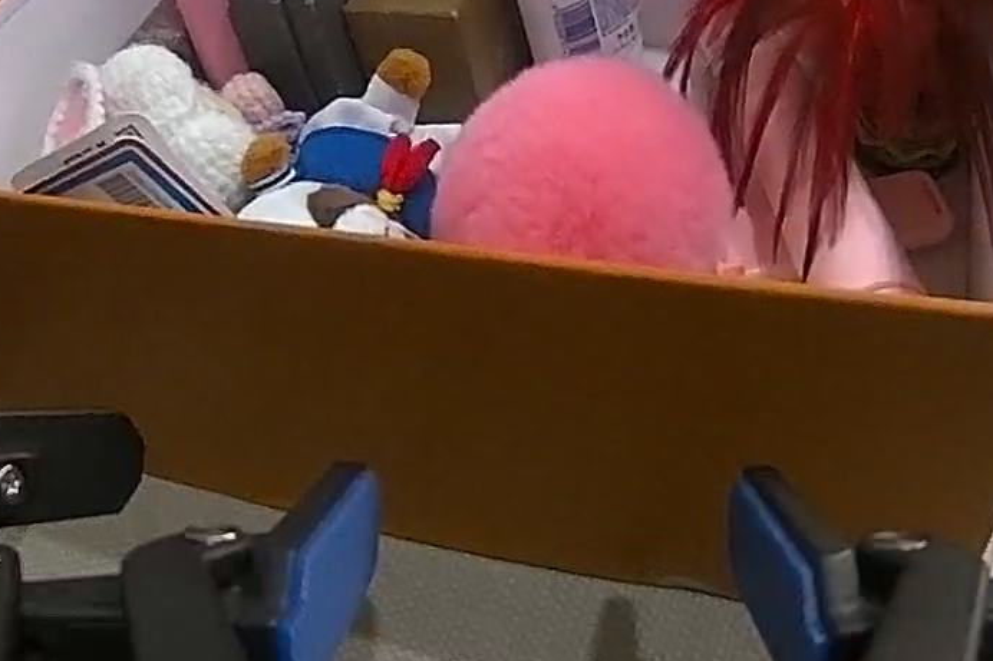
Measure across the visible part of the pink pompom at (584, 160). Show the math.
Actual size ~ 8.0 cm
Endpoints: (449, 146), (727, 175)
Size in the image = sqrt((727 - 449)**2 + (175 - 146)**2) = 280 px
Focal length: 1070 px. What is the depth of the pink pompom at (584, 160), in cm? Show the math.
Distance from the camera = focal length * actual size / size in the image = 1070 * 8.0 / 280 = 30.6 cm
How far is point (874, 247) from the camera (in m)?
0.291
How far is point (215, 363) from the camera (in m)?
0.241
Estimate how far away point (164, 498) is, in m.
0.298
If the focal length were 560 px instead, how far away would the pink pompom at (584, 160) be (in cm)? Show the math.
Distance from the camera = focal length * actual size / size in the image = 560 * 8.0 / 280 = 16.0 cm
